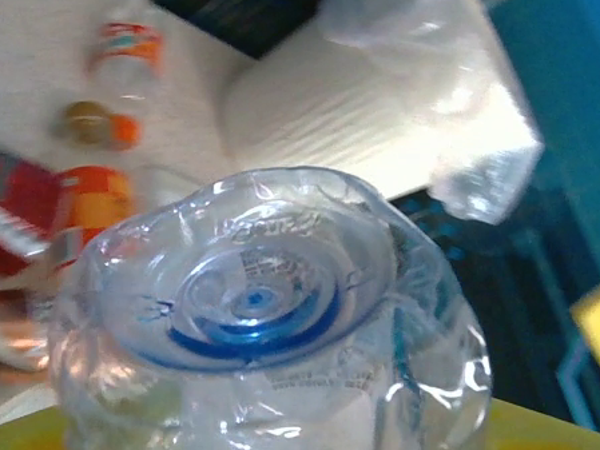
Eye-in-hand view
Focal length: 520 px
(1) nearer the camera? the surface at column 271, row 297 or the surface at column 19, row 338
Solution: surface at column 271, row 297
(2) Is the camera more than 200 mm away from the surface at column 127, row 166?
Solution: yep
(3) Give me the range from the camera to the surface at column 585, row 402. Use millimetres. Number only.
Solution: 658
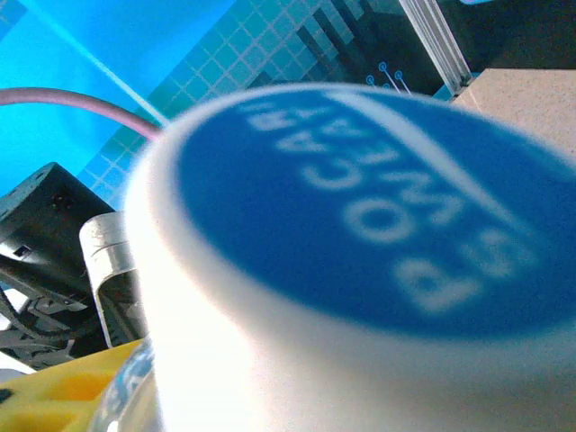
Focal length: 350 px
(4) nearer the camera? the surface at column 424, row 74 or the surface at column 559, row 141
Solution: surface at column 559, row 141
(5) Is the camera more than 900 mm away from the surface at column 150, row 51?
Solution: nope
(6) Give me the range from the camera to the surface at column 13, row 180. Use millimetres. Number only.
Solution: 518
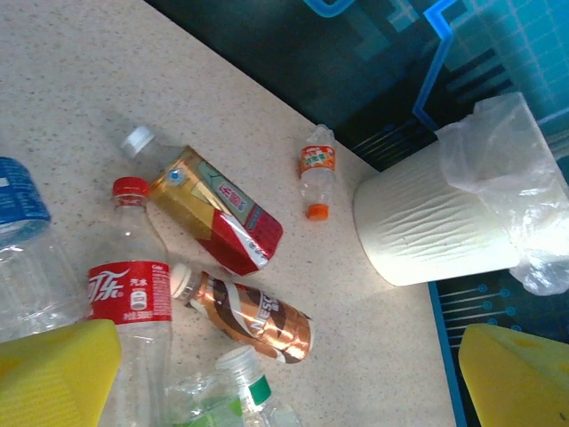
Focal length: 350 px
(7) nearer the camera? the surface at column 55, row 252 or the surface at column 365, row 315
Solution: surface at column 55, row 252
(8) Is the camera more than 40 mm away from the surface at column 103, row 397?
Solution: yep
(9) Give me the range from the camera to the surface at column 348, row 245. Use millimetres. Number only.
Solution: 591
